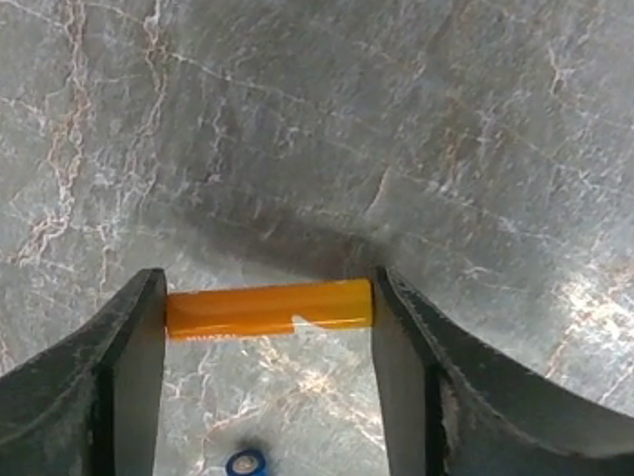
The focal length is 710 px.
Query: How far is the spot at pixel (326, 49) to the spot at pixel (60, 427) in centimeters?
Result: 8.7 centimetres
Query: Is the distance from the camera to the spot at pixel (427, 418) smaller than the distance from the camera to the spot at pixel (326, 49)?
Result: yes
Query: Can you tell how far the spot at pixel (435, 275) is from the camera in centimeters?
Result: 15.0 centimetres from the camera.
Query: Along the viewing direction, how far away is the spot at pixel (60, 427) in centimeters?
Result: Approximately 7.5 centimetres.
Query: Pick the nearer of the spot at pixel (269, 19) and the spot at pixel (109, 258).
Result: The spot at pixel (269, 19) is nearer.
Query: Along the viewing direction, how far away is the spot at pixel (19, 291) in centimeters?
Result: Close to 18.1 centimetres.
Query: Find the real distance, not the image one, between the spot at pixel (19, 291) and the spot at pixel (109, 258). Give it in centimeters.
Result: Straight line: 3.1 centimetres.
